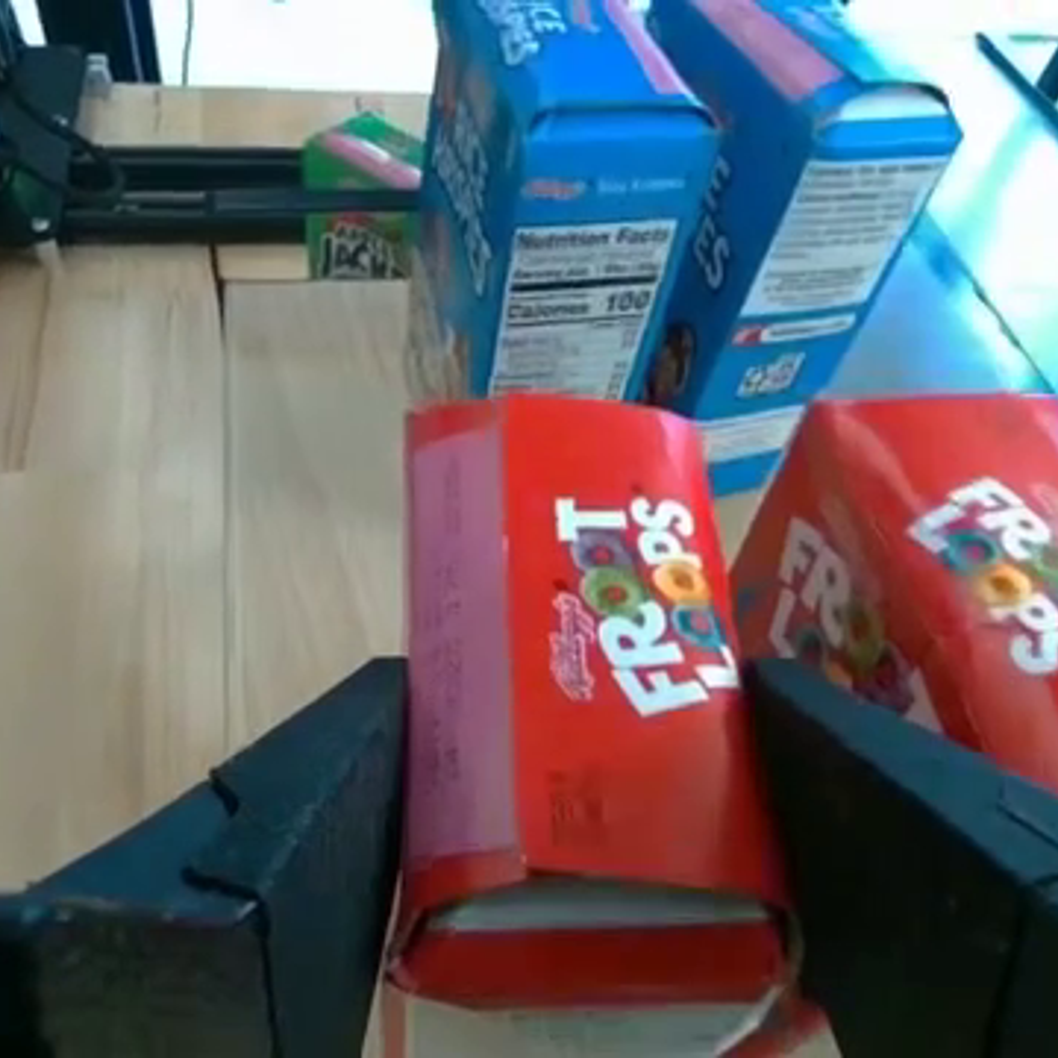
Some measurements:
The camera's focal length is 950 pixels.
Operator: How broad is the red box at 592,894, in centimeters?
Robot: 3.3
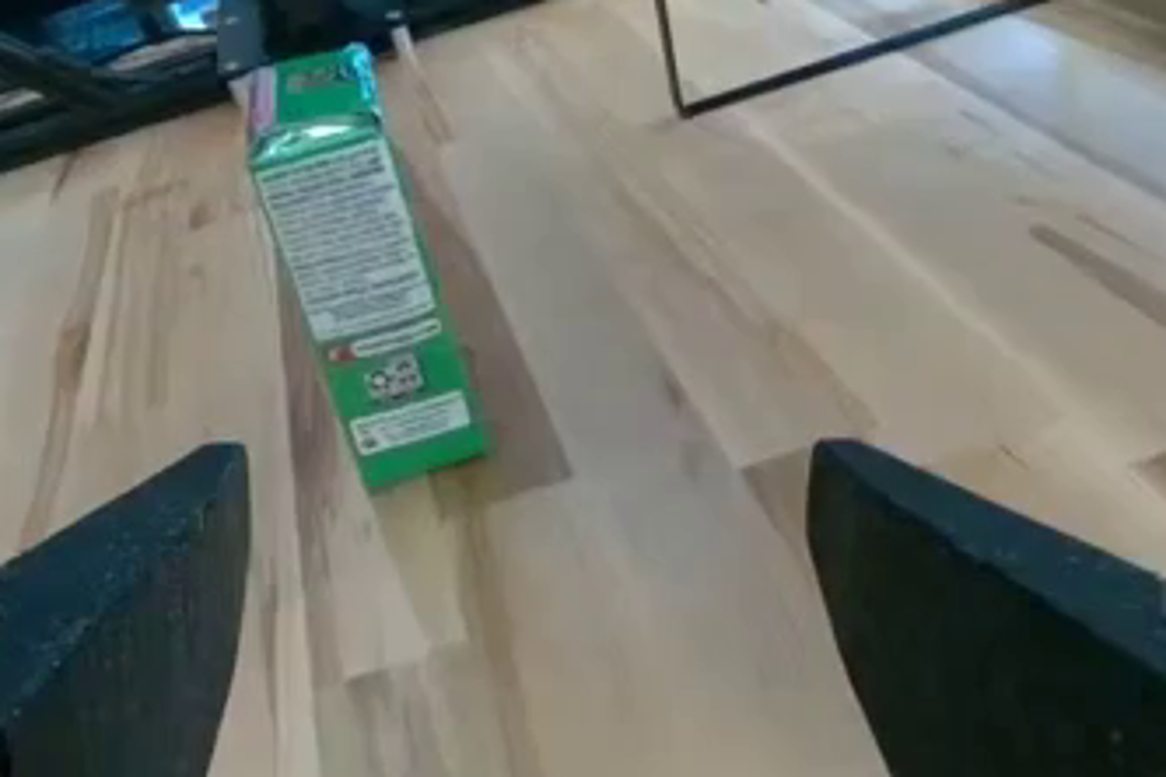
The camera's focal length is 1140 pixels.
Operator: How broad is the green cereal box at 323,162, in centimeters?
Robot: 3.8
